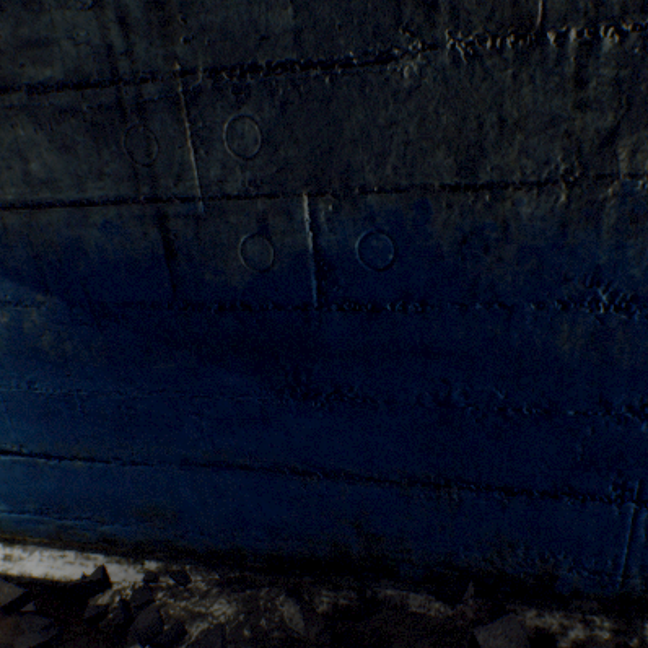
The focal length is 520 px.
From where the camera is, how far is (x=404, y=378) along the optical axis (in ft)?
5.37

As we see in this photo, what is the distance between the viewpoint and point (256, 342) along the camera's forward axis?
1.75m

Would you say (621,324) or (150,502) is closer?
(621,324)

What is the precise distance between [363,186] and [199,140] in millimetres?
499

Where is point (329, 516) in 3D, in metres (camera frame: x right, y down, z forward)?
(0.03, 0.73, 1.91)

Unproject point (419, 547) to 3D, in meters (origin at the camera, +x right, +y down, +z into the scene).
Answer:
(0.35, 0.83, 1.84)

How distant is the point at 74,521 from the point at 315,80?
203 cm

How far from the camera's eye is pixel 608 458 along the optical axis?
1.53m

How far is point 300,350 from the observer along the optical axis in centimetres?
171

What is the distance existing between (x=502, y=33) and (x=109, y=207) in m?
1.24

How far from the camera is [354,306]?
1607 mm

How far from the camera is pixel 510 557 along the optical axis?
5.73 feet

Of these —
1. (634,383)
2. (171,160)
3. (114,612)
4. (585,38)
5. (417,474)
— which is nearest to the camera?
(585,38)

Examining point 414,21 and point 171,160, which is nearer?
point 414,21

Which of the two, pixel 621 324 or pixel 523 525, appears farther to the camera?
pixel 523 525

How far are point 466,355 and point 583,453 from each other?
1.60 ft

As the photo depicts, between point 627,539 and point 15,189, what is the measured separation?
2305 mm

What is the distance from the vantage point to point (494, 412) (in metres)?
1.59

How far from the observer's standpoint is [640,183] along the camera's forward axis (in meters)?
1.28

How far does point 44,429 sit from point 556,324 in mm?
1953

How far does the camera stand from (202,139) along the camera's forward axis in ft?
5.16

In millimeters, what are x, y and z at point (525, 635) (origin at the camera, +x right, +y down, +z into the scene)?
(709, 1099, 1712)

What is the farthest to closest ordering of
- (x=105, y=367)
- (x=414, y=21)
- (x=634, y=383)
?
(x=105, y=367), (x=634, y=383), (x=414, y=21)
